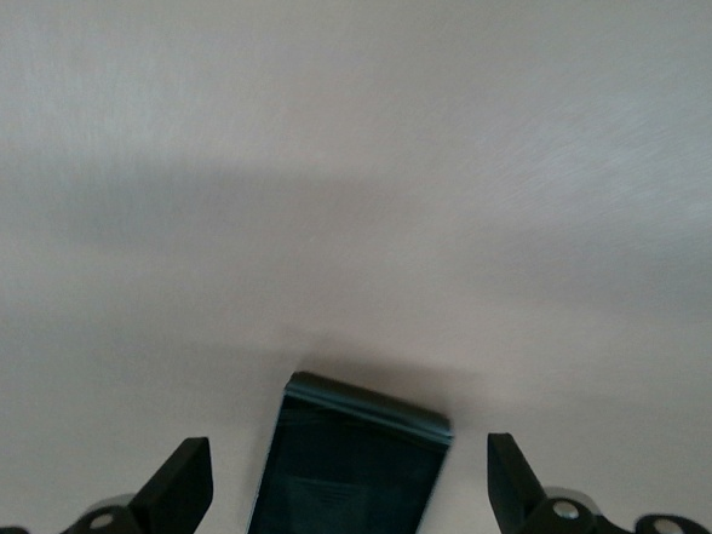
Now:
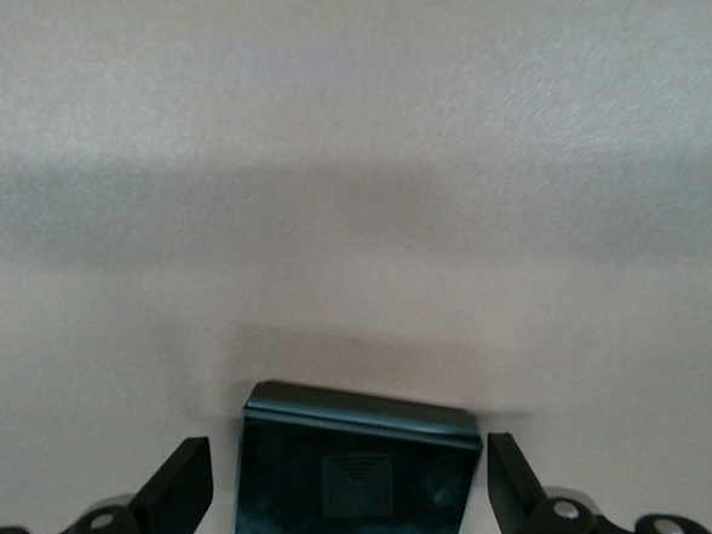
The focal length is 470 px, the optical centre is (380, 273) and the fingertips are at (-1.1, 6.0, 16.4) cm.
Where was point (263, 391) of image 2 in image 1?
[299, 378]
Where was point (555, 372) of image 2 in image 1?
[530, 398]
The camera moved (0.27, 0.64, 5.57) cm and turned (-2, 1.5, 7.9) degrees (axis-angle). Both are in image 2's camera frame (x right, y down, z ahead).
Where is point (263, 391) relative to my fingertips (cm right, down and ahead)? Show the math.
Same point in image 1: (299, 378)
Lens distortion: small
Without the rotation = (299, 378) rotated by (2, -1.5, -7.9) degrees = (301, 372)
Shift in x = 301 - 263 = 38 px
Pixels from centre = 301 - 380 = -79 px
Depth = (focal length * move right - pixels from centre * move ahead) / shift = (470 * 0.27 - (-79) * 5.57) / 38 = (126.9 - (-440.03)) / 38 = 566.93 / 38 = 14.9 cm
Right of the camera = (x - centre x) * depth / focal length = (263 - 380) * 14.9 / 470 = -3.7 cm
Down from the camera = (y - centre y) * depth / focal length = (391 - 273) * 14.9 / 470 = 3.7 cm
Offset = (right, down, depth) - fingertips = (-3.7, 3.7, 14.9) - (-1.1, 6.0, 16.4) = (-2.6, -2.3, -1.5) cm
Between the fingers? no
